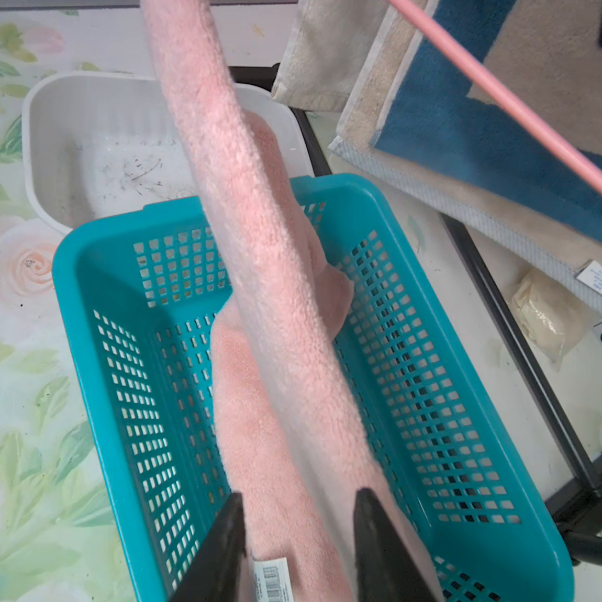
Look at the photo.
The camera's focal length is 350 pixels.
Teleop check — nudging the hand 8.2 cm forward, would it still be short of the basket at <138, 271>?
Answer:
Yep.
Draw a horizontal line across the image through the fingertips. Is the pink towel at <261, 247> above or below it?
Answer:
Above.
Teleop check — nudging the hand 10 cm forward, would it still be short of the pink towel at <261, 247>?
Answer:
Nope.
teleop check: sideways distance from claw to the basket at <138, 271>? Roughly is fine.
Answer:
Left 5 in.
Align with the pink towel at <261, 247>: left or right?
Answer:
Left.
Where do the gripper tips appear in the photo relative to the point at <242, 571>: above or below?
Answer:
Above.
